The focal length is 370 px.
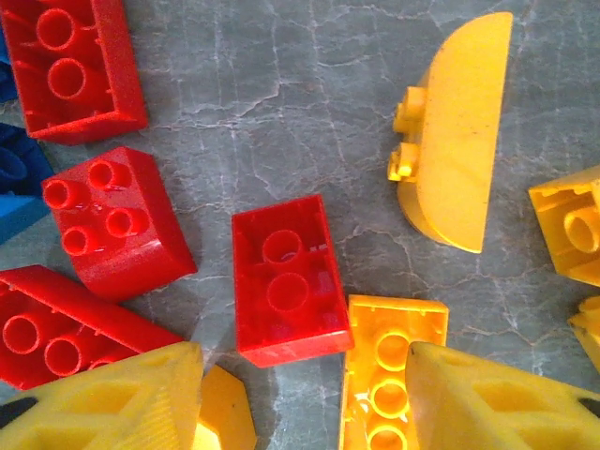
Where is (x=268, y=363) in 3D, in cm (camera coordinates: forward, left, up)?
(11.1, 1.1, -4.3)

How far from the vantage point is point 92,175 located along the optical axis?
0.372 feet

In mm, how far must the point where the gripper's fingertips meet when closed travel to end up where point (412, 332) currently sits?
43

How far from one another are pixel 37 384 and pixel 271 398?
7.9cm

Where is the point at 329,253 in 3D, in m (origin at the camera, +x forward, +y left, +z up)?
(0.109, -0.008, -0.009)

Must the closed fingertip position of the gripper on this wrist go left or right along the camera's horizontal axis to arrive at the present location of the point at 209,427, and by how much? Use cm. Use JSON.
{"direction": "left", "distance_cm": 2.8}

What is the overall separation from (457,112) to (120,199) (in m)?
0.104

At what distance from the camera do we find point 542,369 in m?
0.127

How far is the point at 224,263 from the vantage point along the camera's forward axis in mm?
135

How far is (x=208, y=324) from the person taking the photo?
0.447 ft

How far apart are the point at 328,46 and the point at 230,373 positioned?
12.4cm

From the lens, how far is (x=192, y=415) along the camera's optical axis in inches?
3.36

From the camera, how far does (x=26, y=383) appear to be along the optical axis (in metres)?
0.120

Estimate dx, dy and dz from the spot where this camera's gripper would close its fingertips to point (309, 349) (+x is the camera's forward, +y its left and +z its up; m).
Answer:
(0.012, -0.001, -0.002)

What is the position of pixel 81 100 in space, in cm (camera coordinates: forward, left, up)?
(11.6, 7.1, 3.9)

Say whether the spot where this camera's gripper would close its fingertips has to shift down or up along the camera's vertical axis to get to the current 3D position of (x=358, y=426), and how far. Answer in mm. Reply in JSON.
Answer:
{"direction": "down", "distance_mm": 33}

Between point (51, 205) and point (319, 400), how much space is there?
0.112 metres

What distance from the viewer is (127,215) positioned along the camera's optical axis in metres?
0.116

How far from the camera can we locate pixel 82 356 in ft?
0.386

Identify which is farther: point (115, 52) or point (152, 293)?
point (152, 293)

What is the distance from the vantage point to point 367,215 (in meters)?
0.130

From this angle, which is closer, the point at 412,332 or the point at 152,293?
the point at 412,332

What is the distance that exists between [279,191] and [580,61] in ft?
0.366
